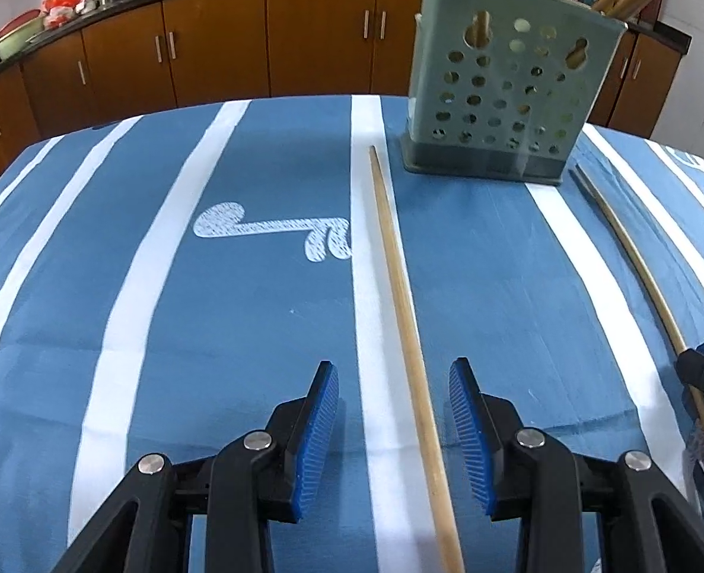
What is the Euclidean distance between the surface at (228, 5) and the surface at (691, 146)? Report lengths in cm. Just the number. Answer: 211.6
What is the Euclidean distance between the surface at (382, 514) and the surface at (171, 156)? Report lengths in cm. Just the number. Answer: 29.1
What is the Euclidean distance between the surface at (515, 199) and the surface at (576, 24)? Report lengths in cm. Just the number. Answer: 13.2
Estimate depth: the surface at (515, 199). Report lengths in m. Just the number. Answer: 0.233
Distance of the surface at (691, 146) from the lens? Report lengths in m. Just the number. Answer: 1.103
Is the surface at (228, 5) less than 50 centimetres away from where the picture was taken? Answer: No
